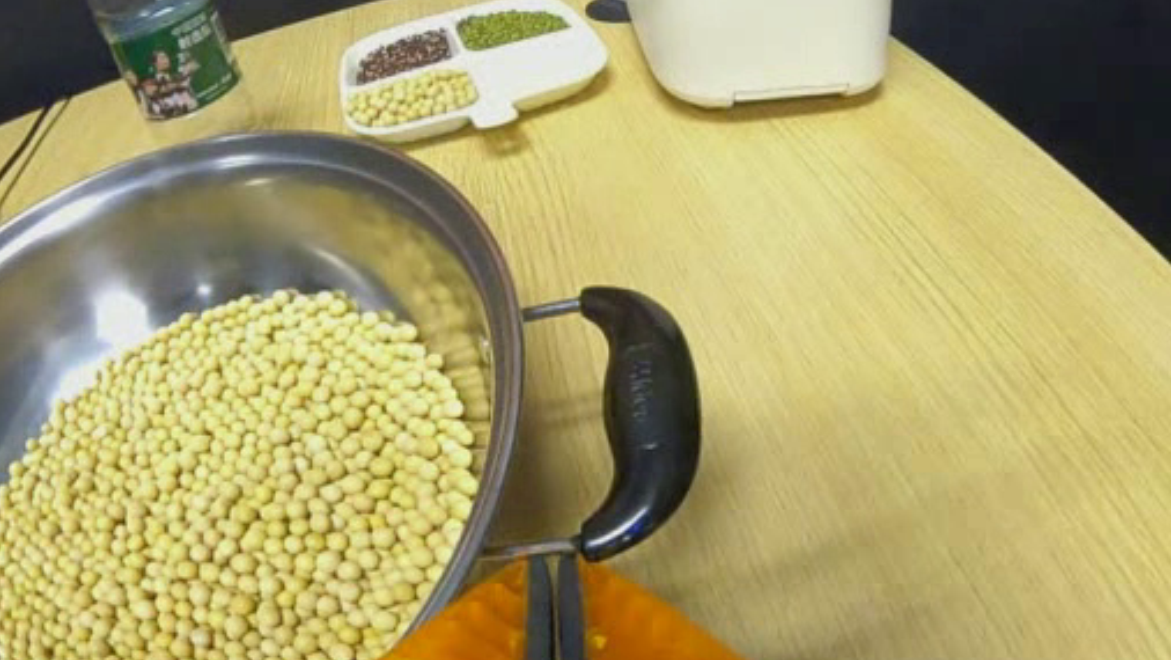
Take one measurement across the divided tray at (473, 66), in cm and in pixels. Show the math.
True size ≈ 15.6 cm
Edges: (340, 103), (598, 38)
Size in the image = √((598 - 340)² + (103 - 38)²) = 266 px
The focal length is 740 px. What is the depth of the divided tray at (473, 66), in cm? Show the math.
Distance from the camera = focal length · true size / size in the image = 740 · 15.6 / 266 = 43.4 cm
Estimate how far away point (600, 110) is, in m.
0.388
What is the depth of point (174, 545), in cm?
19.4
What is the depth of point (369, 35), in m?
0.474
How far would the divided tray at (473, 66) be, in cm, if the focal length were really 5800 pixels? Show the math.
Distance from the camera = focal length · true size / size in the image = 5800 · 15.6 / 266 = 340.2 cm
